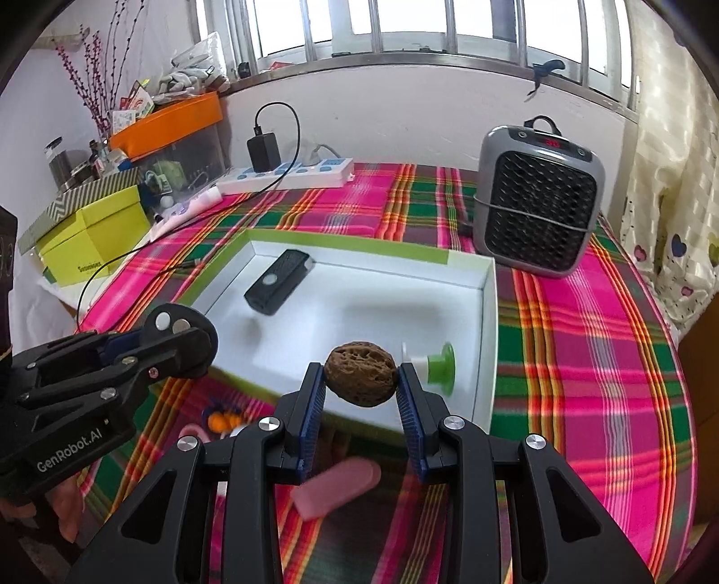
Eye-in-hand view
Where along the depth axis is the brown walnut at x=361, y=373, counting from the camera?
Approximately 105 mm.

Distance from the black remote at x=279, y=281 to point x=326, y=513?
It's about 173 mm.

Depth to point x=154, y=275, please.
Roughly 293 mm.

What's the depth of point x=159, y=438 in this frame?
Around 150 mm.

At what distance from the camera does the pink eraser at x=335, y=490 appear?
Roughly 112 mm.

